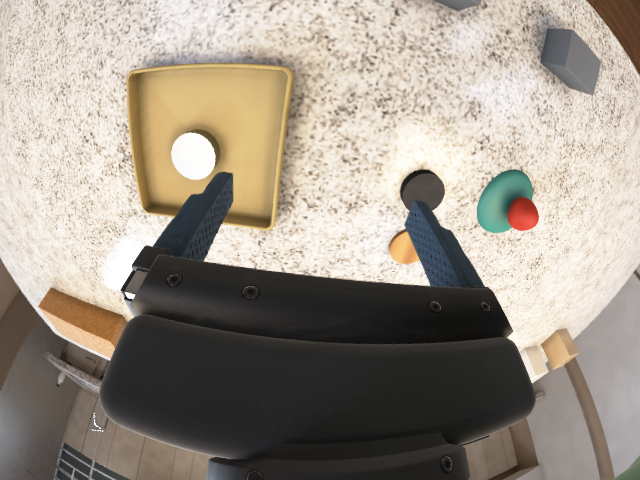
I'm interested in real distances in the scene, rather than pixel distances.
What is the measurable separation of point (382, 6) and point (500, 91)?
6.96 inches

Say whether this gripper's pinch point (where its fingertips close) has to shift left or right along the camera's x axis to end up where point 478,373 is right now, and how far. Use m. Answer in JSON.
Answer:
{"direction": "right", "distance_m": 0.037}

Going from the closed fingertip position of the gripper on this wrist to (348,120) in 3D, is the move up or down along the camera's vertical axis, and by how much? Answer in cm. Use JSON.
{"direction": "up", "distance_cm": 11.0}

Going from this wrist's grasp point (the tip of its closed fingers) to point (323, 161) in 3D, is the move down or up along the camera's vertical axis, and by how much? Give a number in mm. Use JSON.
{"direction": "up", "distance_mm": 69}

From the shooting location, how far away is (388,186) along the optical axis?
1.028 ft

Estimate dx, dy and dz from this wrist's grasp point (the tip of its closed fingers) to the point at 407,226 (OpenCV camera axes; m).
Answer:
(0.054, 0.016, 0.006)

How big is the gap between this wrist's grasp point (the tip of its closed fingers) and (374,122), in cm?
16.8

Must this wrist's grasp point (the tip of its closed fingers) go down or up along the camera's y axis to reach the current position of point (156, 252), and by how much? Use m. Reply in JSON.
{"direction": "down", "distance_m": 0.029}

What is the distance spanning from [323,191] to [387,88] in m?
0.150

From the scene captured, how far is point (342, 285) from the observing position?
6.7 centimetres

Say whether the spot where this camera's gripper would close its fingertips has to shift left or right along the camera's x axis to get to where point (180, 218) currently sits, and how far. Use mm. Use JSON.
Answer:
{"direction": "left", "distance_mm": 62}

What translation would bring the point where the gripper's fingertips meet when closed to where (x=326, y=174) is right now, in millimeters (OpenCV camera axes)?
(5, -56, 154)

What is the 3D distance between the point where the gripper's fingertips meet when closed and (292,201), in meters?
0.183

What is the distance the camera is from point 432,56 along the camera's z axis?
8.26 inches

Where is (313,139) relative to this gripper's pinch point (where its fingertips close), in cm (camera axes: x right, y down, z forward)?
(-1.0, -9.1, 12.6)

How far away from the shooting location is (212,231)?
0.115 metres

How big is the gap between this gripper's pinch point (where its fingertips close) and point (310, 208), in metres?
0.185

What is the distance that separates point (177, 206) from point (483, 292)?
0.365 meters

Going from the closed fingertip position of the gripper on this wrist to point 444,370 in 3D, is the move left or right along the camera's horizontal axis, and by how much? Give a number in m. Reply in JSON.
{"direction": "right", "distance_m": 0.026}

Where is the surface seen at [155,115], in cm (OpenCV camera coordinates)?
(-20.4, -15.5, 24.2)
